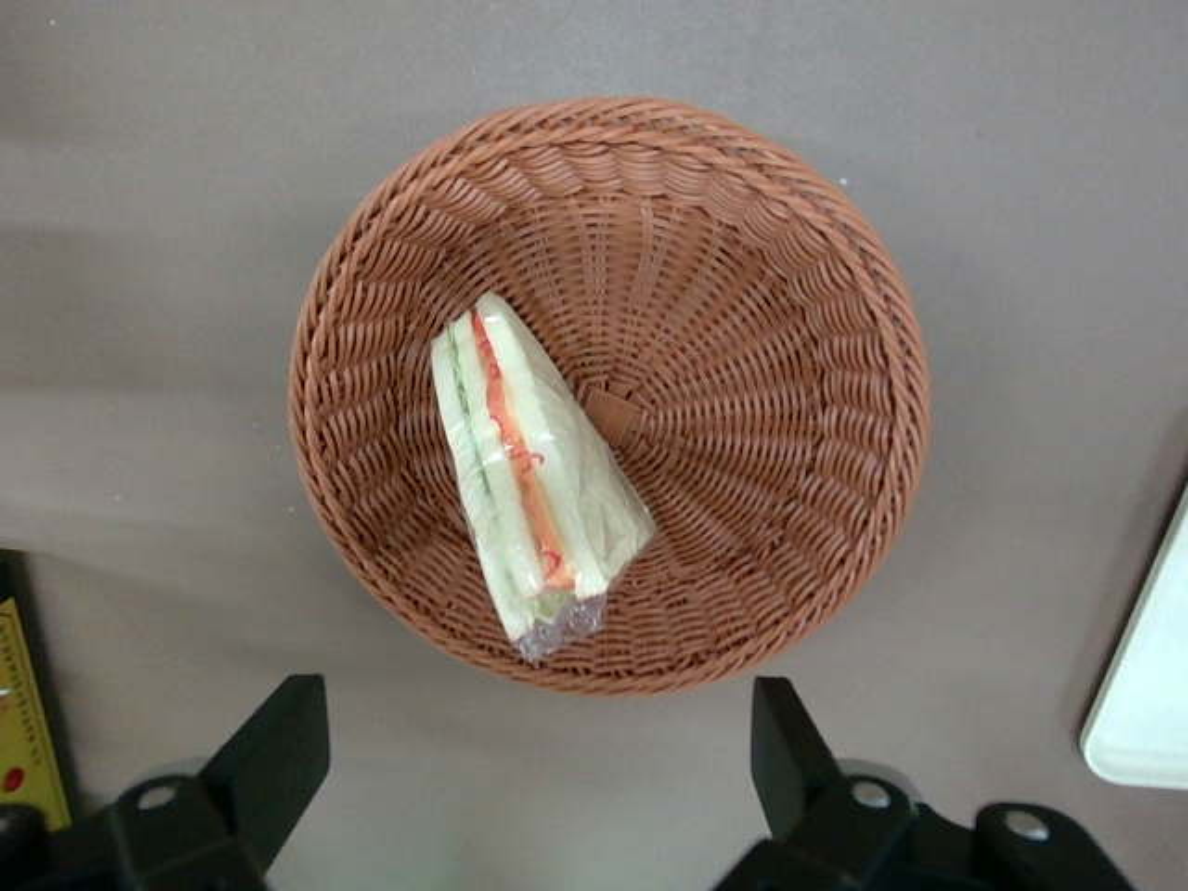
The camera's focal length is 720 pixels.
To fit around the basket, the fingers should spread 11 inches.
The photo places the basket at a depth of 14 inches.
